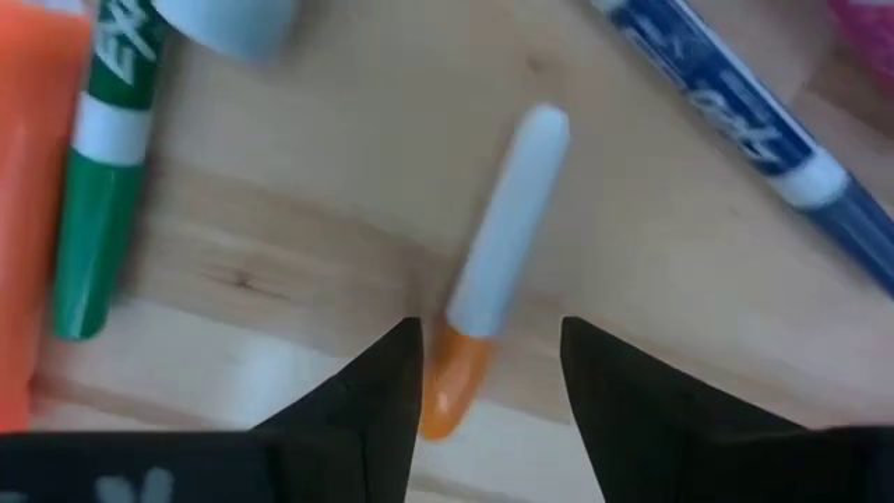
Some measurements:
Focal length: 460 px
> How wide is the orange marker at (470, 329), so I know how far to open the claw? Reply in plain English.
I'd estimate 1.2 cm.
